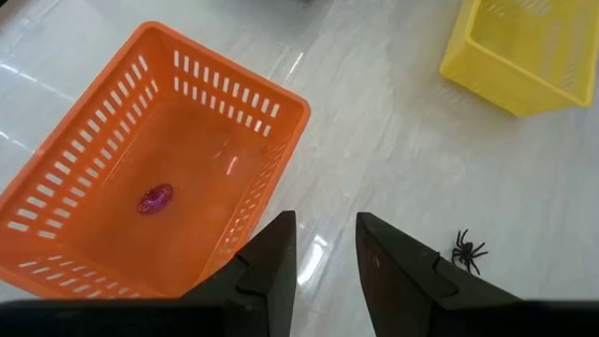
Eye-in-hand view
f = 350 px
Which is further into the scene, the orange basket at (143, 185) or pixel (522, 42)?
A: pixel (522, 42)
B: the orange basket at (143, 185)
A: pixel (522, 42)
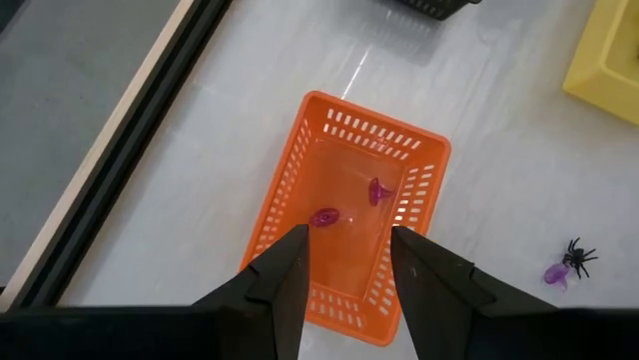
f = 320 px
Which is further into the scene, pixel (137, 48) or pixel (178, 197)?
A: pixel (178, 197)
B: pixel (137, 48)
B: pixel (137, 48)
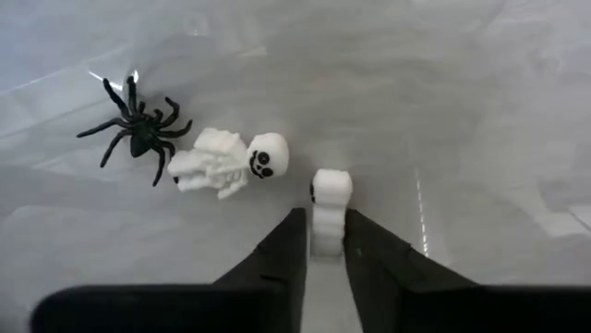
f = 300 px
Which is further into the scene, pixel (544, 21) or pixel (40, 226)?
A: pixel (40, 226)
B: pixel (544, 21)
A: pixel (40, 226)
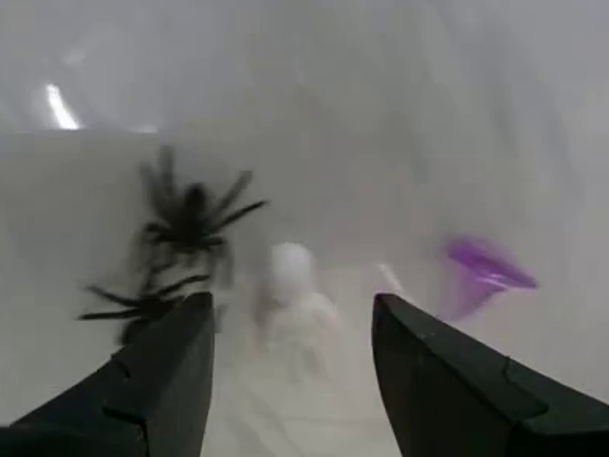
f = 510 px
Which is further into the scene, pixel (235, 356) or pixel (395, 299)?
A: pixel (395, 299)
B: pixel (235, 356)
B: pixel (235, 356)
